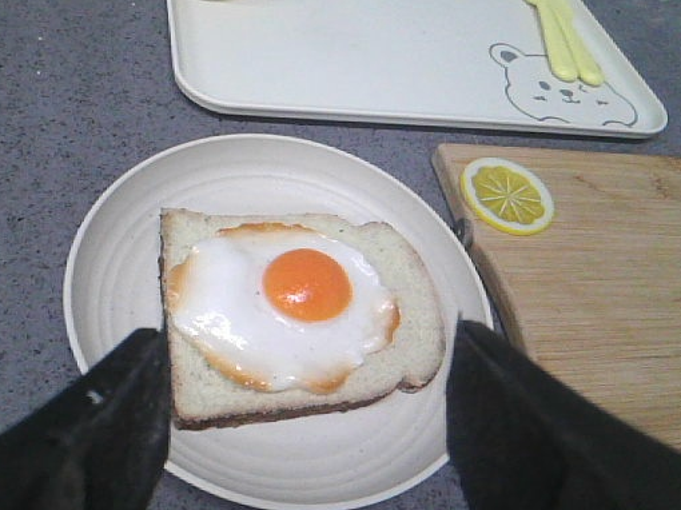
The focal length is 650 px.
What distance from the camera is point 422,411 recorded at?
30.9 cm

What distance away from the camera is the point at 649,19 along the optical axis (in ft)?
2.112

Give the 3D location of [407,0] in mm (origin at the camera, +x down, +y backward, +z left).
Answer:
(-213, -540, -56)

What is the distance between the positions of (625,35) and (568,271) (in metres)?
0.343

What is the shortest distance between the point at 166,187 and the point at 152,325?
0.249ft

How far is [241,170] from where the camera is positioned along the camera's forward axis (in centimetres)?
35.8

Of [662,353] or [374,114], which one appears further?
[374,114]

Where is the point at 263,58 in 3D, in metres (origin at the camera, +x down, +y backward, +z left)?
(-0.135, -0.440, 0.053)

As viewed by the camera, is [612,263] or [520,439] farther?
[612,263]

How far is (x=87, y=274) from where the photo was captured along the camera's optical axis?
11.26 inches

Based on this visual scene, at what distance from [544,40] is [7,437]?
1.836 feet

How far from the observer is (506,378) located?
9.3 cm

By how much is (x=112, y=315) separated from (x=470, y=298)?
173 mm

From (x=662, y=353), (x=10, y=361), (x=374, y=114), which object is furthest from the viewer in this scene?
(x=374, y=114)

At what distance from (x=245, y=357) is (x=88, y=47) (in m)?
0.243

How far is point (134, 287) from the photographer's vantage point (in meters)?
0.305

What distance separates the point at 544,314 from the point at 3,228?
274 millimetres

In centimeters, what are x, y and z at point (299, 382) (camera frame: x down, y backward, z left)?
(5.4, -28.2, 1.7)

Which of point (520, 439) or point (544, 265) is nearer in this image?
point (520, 439)

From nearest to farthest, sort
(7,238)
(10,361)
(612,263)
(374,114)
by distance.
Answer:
(10,361)
(7,238)
(612,263)
(374,114)

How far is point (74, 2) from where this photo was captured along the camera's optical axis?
0.423m

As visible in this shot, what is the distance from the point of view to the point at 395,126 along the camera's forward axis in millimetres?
437

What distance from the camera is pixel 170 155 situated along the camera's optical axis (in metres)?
0.331
